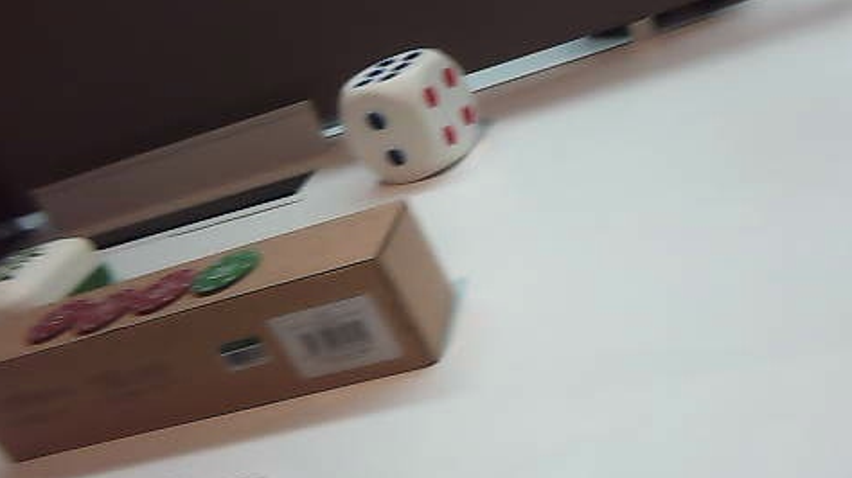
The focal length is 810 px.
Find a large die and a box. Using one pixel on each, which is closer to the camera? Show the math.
Large die: at (407, 106), depth ~ 61.2 cm
Box: at (342, 304), depth ~ 40.5 cm
Comparison: 40.5 < 61.2
Closer to the camera: box
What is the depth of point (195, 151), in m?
0.83
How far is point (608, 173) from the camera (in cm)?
53.5
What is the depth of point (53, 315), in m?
0.48
